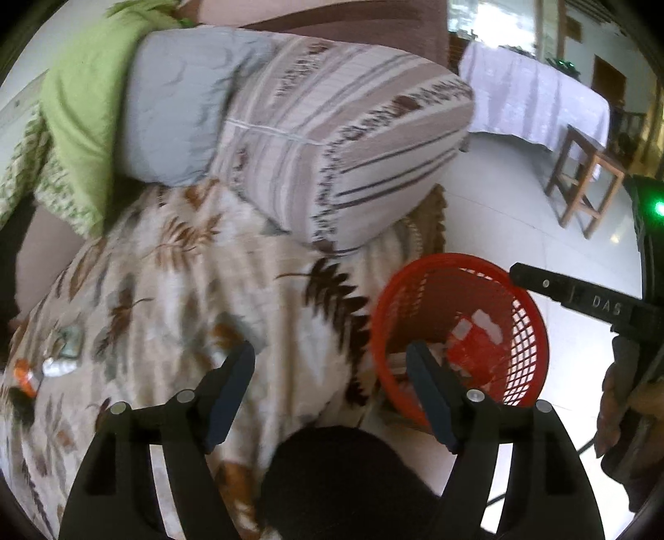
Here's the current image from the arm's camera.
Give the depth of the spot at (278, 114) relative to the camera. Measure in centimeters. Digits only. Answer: 32.2
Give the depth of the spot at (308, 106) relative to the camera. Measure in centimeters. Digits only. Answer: 28.3
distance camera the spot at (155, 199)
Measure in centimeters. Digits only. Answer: 45.5
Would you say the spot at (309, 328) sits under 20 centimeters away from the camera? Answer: Nope
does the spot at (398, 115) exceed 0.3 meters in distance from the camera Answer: Nope
